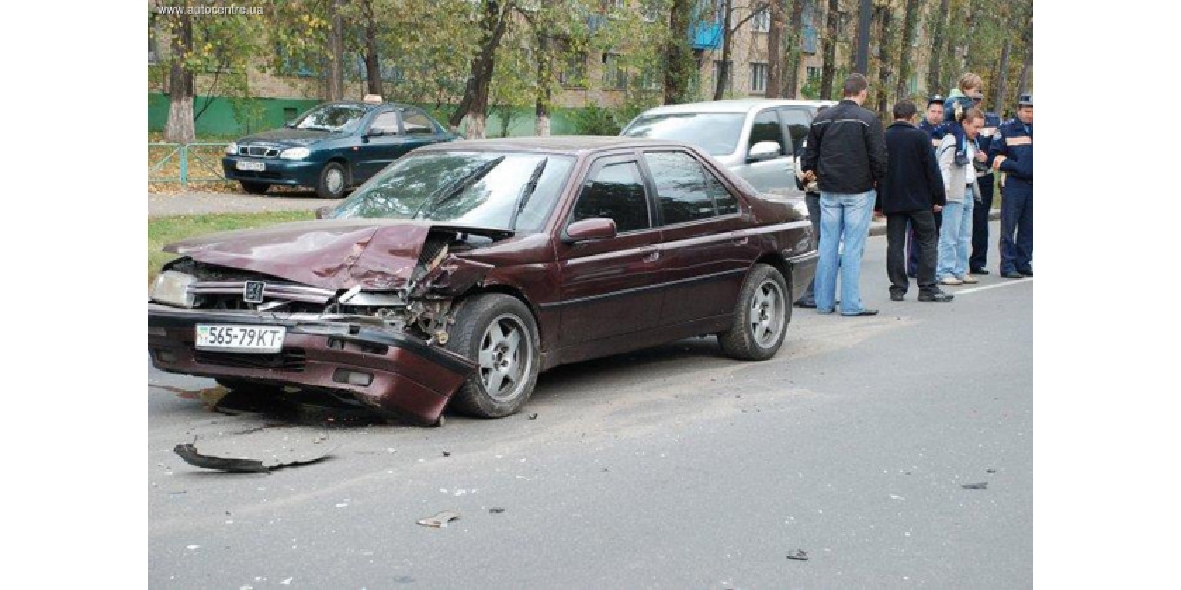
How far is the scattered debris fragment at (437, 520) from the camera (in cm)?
593.4
